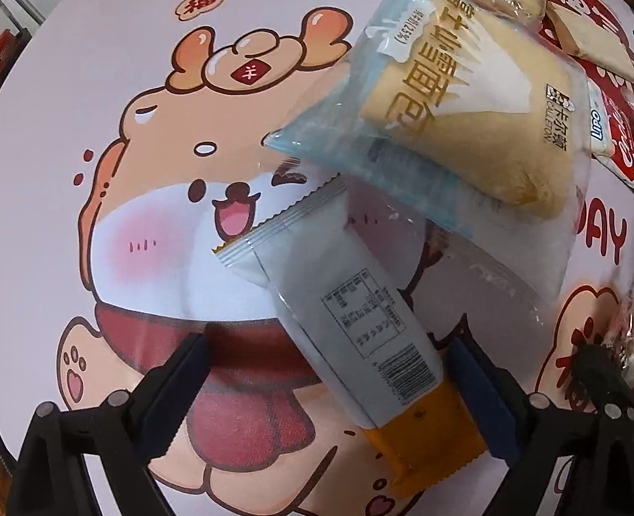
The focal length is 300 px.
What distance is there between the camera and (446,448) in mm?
88

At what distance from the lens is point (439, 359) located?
9.5cm

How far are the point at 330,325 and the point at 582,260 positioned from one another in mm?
136

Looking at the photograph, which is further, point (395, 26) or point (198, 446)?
point (198, 446)

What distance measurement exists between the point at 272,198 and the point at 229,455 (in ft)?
0.380

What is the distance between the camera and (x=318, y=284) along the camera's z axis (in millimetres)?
97

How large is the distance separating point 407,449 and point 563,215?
0.114m

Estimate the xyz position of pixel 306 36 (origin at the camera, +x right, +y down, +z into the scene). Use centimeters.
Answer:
(-0.6, -11.4, 12.5)

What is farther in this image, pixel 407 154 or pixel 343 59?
pixel 343 59

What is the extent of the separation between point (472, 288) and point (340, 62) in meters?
0.120

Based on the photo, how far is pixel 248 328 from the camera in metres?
0.116

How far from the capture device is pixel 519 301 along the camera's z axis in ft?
0.367

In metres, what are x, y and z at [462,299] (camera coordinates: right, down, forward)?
(0.060, 0.017, 0.113)

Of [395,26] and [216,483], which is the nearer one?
[395,26]

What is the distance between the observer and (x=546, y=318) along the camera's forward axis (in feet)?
0.362

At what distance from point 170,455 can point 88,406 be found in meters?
0.057

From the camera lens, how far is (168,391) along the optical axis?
76 mm

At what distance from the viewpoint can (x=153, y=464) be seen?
0.368 feet

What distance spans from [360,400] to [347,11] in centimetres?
19.0

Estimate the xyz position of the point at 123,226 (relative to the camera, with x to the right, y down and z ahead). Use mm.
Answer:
(-92, -14, 121)

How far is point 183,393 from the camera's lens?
0.087 meters
